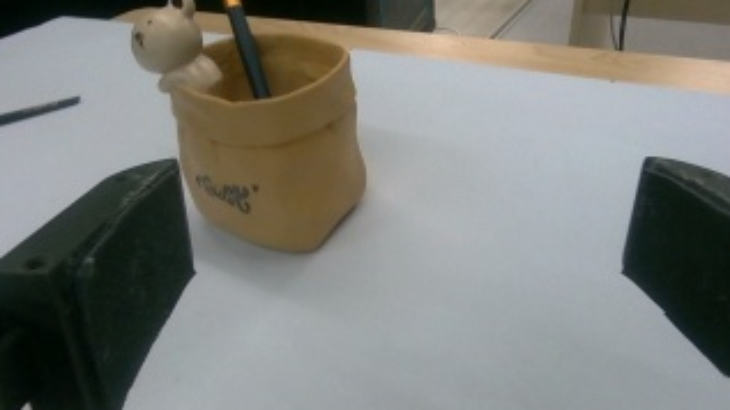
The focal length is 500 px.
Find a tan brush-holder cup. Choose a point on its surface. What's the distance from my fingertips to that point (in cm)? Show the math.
Where the fingertips would meet: at (411, 224), depth ≈ 11.2 cm
Tan brush-holder cup: at (272, 166), depth ≈ 19.7 cm
Forward = object depth - fingertip depth = 19.7 - 11.2 = 8.5 cm
Right of the fingertips ≈ -4.8 cm
Down from the fingertips ≈ -1.8 cm
Distance = √(forward² + right² + down²) = √(8.5² + (-4.8)² + (-1.8)²) = 9.9 cm
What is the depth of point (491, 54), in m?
0.43
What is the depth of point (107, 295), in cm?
6.8
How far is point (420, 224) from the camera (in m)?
0.23
